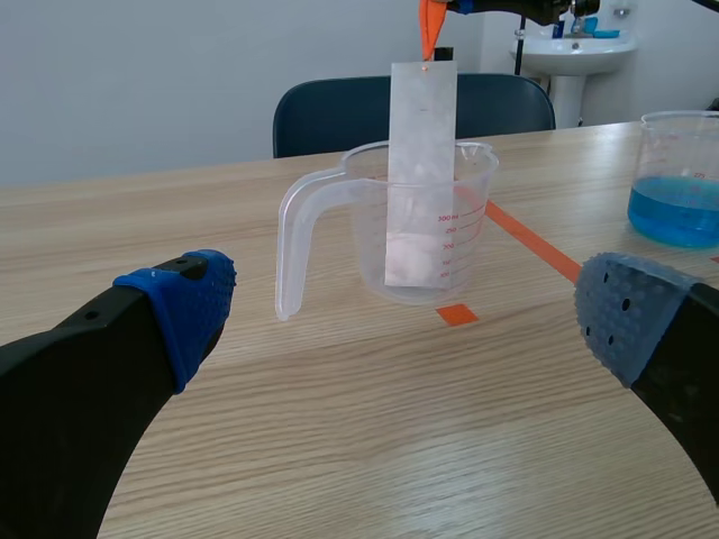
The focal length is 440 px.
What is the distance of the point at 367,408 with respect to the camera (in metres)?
0.212

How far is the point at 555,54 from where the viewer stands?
5.952 ft

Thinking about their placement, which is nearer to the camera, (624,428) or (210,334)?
(210,334)

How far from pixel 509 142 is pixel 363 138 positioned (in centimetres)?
21.9

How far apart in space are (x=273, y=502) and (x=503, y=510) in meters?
0.088

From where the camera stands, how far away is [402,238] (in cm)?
26.7

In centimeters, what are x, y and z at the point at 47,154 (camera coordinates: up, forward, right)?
(31.8, 112.8, -81.4)

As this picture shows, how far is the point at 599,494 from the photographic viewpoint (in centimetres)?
17.0

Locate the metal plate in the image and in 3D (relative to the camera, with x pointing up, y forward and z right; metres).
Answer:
[419,191], at (0.047, 0.244, 0.031)

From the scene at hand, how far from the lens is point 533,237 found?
0.363 m

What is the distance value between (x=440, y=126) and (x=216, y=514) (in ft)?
0.810

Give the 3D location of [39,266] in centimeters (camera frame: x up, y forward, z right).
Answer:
(0.9, 34.6, -25.6)

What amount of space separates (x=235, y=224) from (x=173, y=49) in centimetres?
101.8

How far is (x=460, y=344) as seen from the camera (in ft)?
0.822

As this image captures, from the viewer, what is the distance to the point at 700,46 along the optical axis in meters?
1.890

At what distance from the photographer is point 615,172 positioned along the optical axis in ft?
1.642

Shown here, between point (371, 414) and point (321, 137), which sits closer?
point (371, 414)

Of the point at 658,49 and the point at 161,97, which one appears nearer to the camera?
the point at 161,97
